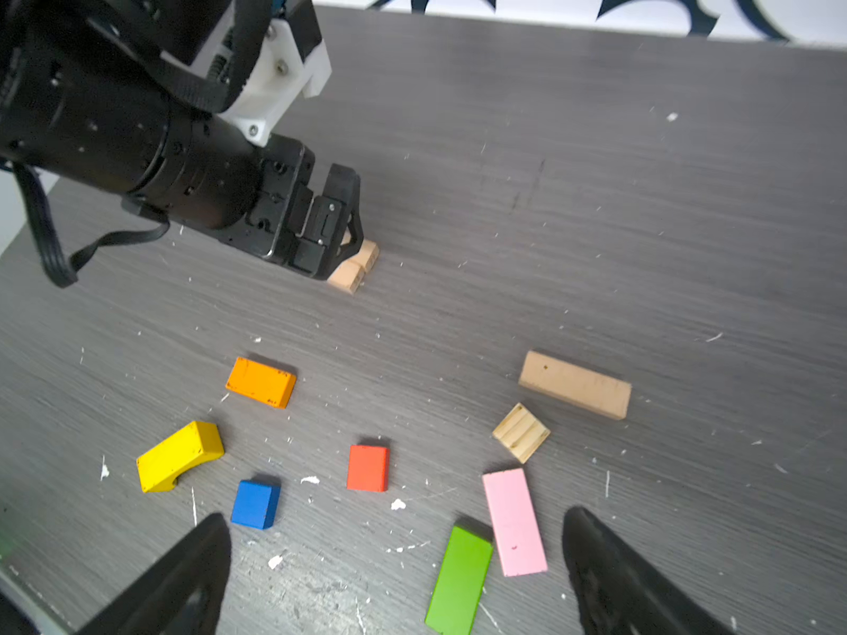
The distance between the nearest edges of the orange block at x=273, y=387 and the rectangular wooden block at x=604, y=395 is 192 mm.
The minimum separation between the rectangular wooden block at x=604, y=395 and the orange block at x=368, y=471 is 115 mm.
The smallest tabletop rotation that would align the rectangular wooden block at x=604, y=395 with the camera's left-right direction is 21°.
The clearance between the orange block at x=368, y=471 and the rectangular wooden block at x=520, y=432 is 82 mm.
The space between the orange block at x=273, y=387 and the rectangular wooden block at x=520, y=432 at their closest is 173 mm.
